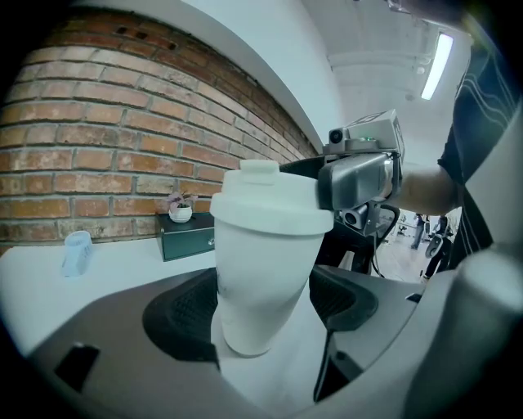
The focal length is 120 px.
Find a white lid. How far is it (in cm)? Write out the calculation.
Pixel: (260, 198)
Edge pixels: (268, 232), (280, 172)
Size in pixels = sqrt((280 - 268)^2 + (232 - 172)^2) = 61 px
Physical size ≈ 2.6 cm
Depth = focal length * physical size / size in pixels = 120 * 2.6 / 61 = 5.1 cm
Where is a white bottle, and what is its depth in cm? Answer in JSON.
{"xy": [271, 224], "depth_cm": 5.1}
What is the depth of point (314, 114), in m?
0.671
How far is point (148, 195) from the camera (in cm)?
27.1
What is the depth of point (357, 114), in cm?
159.3
